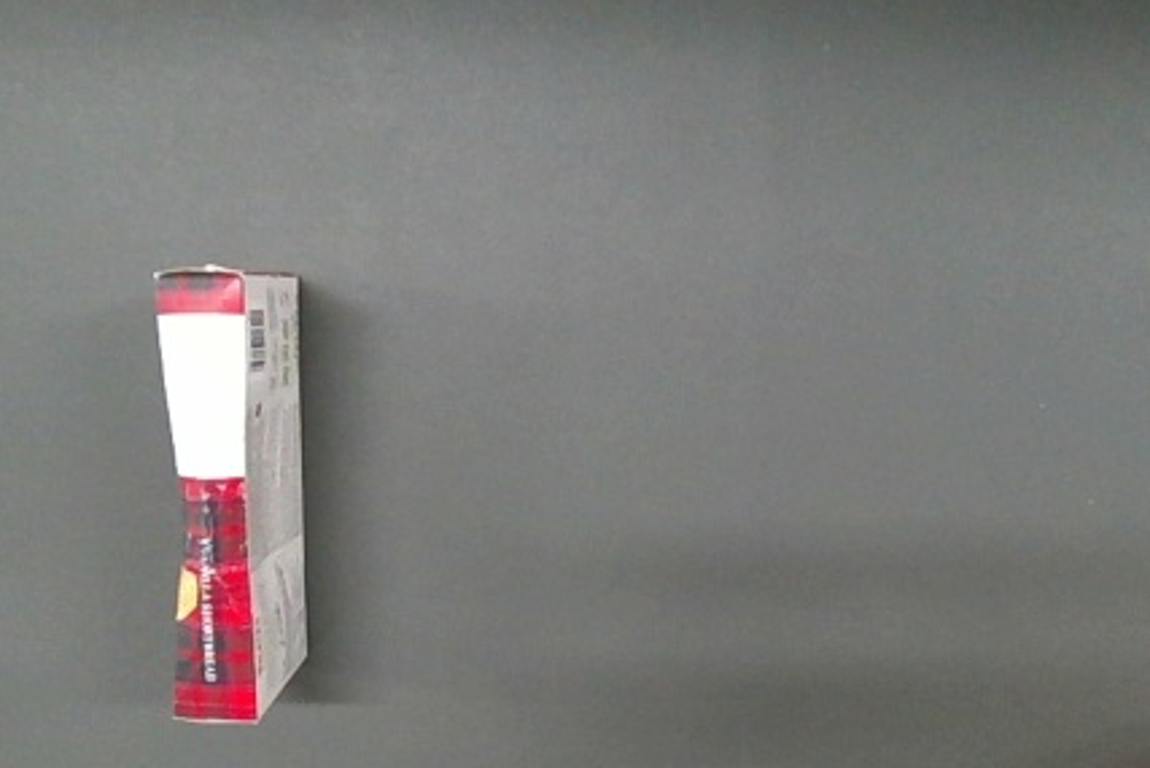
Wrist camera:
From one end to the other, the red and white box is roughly 20 cm.
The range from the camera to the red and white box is 43 cm.
